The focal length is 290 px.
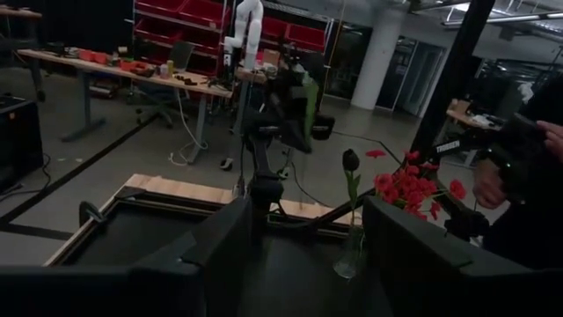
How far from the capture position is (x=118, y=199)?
759mm

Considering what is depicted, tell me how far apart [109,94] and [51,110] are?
122.9cm

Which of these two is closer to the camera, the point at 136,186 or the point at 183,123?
the point at 136,186

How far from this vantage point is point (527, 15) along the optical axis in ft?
15.98

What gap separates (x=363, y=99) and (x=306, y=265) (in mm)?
5894

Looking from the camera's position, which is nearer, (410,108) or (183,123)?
(183,123)

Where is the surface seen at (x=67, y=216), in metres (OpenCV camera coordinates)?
(-1.478, 0.373, 1.927)

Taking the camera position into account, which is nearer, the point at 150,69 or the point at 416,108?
the point at 150,69

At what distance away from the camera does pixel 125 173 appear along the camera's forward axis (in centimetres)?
255.9

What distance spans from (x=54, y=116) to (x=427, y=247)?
169.35 inches

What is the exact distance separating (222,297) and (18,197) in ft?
8.74

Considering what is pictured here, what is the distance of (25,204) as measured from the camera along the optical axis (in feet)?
6.34

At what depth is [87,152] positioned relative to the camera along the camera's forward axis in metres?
2.75

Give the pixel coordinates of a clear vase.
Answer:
[351, 256]

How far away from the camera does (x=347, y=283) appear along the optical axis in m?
0.68

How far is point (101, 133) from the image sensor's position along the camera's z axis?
3213 millimetres

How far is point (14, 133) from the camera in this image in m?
2.04

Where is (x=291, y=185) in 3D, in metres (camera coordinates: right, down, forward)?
(0.090, 0.257, 3.100)
